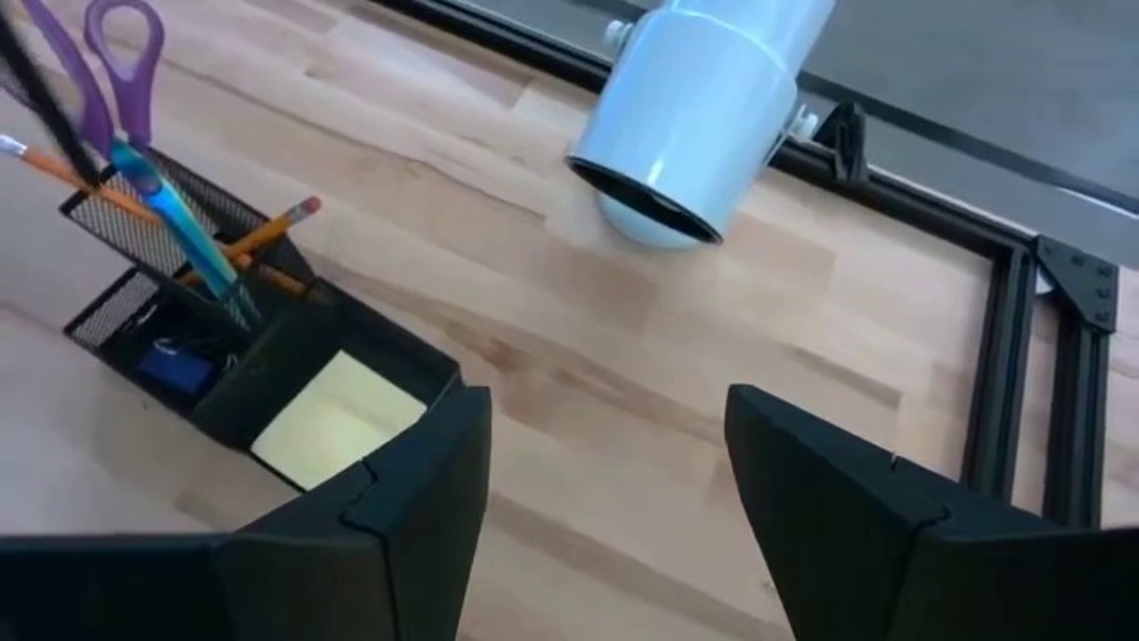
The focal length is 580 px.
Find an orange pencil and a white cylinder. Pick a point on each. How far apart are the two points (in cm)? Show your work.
Orange pencil: pixel (269, 232), depth: about 30.9 cm
White cylinder: pixel (700, 107), depth: about 30.1 cm
Offset across the image: about 23.8 cm
Depth offset = 30.9 - 30.1 = 0.8 cm
Total distance = sqrt(offset across the image^2 + depth offset^2) = sqrt(23.8^2 + 0.8^2) = 23.8 cm
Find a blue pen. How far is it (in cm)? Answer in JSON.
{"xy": [178, 225], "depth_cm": 29.7}
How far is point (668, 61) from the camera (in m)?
0.306
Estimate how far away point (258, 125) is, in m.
0.443
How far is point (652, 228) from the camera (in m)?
0.409
